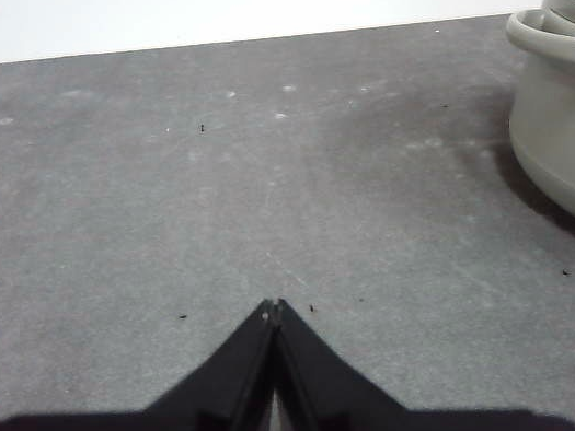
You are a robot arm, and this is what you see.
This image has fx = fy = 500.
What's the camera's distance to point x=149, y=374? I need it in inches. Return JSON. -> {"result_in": 9.9}
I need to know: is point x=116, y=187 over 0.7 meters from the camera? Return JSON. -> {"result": false}
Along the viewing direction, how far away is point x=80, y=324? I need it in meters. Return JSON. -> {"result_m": 0.282}
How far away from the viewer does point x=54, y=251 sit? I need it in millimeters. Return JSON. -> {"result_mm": 337}
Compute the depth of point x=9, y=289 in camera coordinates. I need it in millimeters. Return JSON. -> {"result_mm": 309}
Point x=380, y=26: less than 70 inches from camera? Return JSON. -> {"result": true}
